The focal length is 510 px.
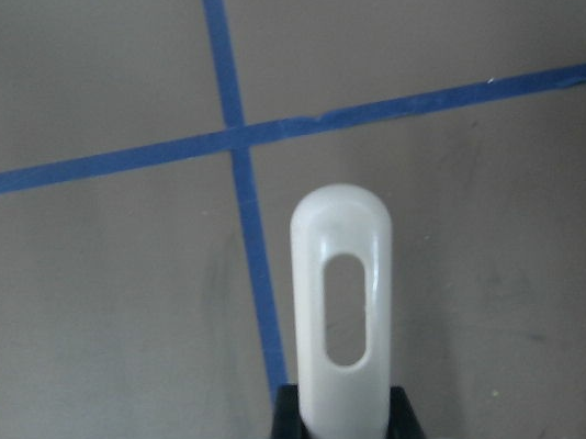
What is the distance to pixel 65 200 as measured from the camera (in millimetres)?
248

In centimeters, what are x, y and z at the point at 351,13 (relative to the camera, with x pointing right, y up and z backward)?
(2.9, 10.1, -25.3)

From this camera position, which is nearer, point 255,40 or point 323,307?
point 323,307

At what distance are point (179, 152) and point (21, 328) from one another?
0.115m

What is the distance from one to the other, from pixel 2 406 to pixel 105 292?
74mm

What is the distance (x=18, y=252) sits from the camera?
0.812 feet

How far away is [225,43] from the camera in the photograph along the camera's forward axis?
0.251 m

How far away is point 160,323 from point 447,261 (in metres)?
0.143

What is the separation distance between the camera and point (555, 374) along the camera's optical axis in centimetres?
24.9

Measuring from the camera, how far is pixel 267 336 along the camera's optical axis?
0.812ft

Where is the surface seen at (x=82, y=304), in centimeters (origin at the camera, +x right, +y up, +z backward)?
(-10.2, -4.1, -24.7)

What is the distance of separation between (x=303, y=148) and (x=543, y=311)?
144 mm

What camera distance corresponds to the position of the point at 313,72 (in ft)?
0.826

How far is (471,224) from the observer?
250mm

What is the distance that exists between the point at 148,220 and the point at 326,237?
0.143 metres

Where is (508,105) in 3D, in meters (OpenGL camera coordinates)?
(0.107, 0.056, -0.252)

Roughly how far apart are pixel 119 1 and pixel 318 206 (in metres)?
0.184

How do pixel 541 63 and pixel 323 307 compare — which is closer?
pixel 323 307

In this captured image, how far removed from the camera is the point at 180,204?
24.9 centimetres

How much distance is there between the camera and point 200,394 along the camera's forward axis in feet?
0.809

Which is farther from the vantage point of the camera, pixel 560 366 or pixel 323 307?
pixel 560 366
